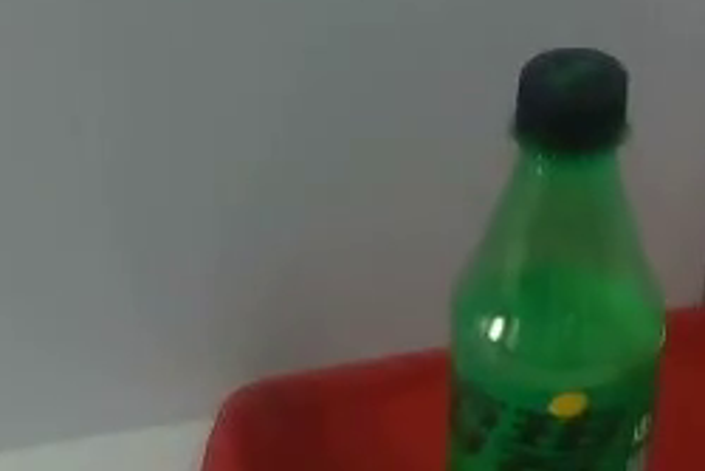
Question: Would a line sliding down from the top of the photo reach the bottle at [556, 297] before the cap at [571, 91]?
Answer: no

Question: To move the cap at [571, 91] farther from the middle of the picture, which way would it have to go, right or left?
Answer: right

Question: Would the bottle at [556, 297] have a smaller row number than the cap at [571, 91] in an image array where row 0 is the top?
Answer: no

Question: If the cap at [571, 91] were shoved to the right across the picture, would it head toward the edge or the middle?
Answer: the edge

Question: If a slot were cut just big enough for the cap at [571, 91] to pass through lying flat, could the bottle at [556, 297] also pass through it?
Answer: no

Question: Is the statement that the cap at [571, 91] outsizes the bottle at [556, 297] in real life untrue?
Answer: yes

